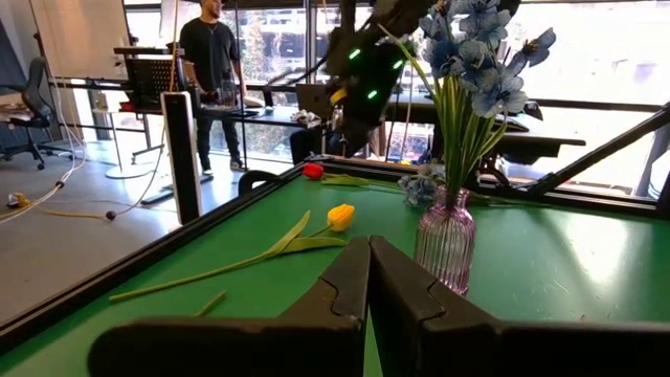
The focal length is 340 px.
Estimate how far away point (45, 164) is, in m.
3.602
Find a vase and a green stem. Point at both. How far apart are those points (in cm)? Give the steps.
Vase: pixel (445, 230), depth ≈ 34.5 cm
Green stem: pixel (222, 294), depth ≈ 36.8 cm
Gap across the image ≈ 24.6 cm
Depth gap = 36.8 − 34.5 = 2.3 cm
Straight-line distance = √(gap across the image² + depth gap²) = √(24.6² + 2.3²) = 24.7 cm
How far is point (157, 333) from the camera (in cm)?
3.5
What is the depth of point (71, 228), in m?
2.369
